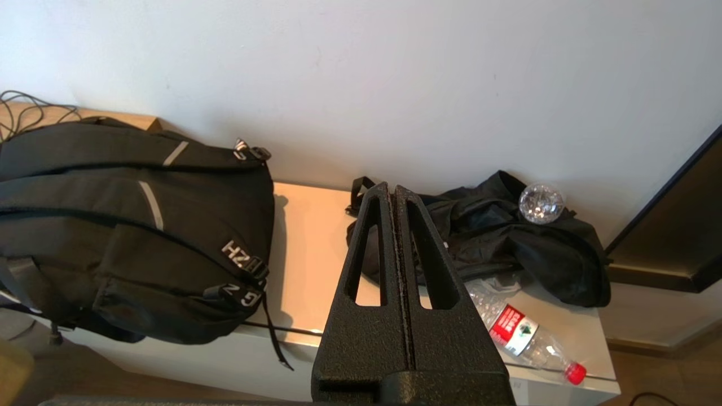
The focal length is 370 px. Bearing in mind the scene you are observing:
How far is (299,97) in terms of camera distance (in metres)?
0.670

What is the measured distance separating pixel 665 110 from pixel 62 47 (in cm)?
104.9

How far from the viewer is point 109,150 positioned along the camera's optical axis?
0.535 meters

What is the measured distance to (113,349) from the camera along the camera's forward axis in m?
0.889

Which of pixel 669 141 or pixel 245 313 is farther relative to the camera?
pixel 669 141

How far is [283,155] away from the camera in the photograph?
2.584 feet

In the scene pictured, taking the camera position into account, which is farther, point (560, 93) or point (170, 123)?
point (170, 123)

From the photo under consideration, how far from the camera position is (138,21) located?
60.3cm

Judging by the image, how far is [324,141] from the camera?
2.436ft

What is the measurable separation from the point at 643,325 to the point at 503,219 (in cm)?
82.7

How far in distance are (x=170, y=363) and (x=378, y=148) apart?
75.0cm

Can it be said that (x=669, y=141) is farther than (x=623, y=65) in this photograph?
Yes

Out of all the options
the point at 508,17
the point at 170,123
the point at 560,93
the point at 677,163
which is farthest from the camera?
the point at 170,123

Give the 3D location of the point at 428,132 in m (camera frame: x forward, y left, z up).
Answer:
(0.688, -0.125, 0.144)

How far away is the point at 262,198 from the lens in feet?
2.141

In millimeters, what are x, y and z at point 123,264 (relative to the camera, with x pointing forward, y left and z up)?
(471, 310, -72)

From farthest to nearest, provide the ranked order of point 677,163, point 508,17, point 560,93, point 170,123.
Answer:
point 170,123, point 677,163, point 560,93, point 508,17

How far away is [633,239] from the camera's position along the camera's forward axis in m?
0.844

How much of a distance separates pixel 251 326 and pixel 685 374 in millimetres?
1418

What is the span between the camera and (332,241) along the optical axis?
29.25 inches

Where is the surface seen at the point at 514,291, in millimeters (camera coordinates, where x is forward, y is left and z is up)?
(682, -284, -155)

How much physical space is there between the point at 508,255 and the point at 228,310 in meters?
0.454

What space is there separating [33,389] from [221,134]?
1.011 meters
